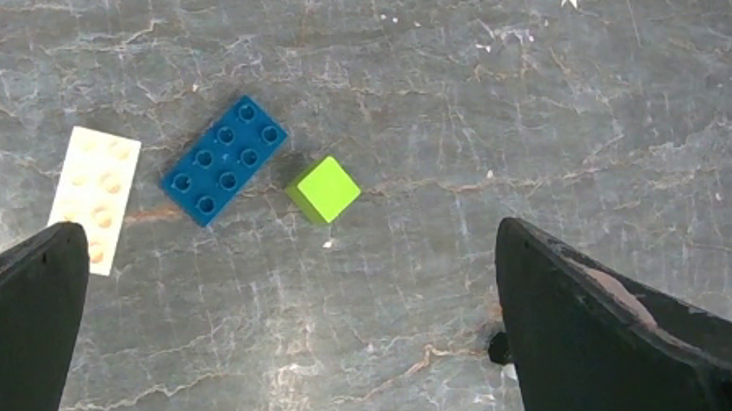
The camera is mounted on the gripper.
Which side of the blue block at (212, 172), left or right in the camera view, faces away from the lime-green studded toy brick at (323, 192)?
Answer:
Left
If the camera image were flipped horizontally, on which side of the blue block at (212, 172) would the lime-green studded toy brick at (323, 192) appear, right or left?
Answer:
Left
